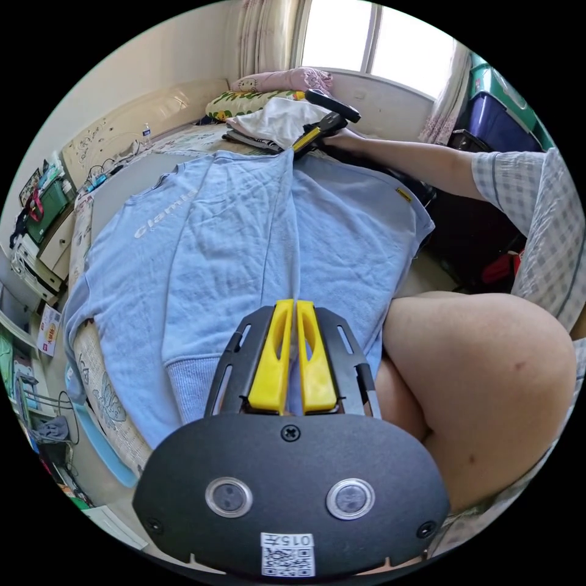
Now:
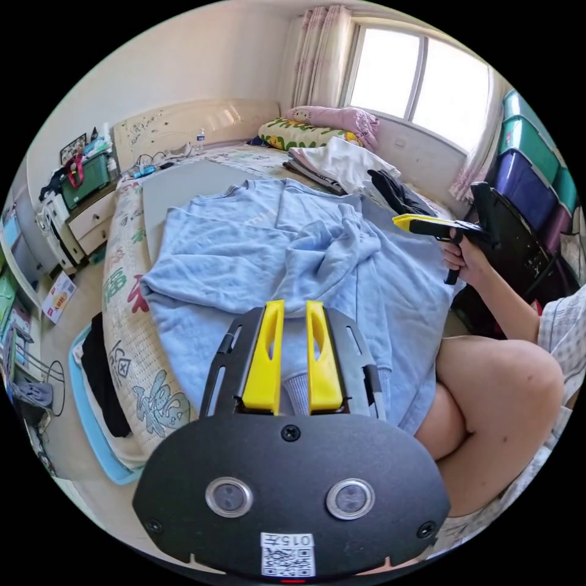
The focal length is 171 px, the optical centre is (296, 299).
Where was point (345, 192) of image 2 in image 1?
[282, 149]
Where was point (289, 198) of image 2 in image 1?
[213, 171]
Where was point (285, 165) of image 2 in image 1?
[224, 137]
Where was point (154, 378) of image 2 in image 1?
[104, 379]
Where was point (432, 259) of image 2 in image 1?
[383, 202]
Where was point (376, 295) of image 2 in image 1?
[293, 257]
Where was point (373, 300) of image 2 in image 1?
[288, 262]
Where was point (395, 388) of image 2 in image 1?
hidden
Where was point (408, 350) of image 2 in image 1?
hidden
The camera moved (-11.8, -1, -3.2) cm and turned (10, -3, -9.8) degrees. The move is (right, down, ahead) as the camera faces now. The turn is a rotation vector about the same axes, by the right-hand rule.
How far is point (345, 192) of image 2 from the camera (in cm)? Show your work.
In image 1: (282, 149)
Lens distortion: too large to triangulate
Depth by eye ≈ 53.6 cm
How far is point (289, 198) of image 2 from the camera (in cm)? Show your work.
In image 1: (213, 171)
Lens distortion: too large to triangulate
Depth by eye ≈ 43.0 cm
